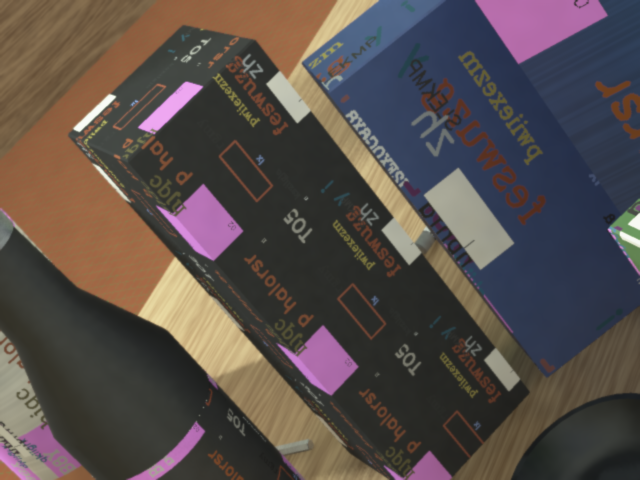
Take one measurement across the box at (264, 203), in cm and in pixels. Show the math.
Real size ~ 21.6 cm
Opposite edges: (141, 64), (479, 446)
Apparent size = sqrt((479 - 141)**2 + (446 - 64)**2) = 510 px
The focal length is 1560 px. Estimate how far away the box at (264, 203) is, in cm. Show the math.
Distance from the camera = focal length * real size / apparent size = 1560 * 21.6 / 510 = 66.1 cm
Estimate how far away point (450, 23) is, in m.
0.601
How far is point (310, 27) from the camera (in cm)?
372.0
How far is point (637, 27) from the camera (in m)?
0.494
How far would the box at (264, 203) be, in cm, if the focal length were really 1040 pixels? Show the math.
Distance from the camera = focal length * real size / apparent size = 1040 * 21.6 / 510 = 44.0 cm
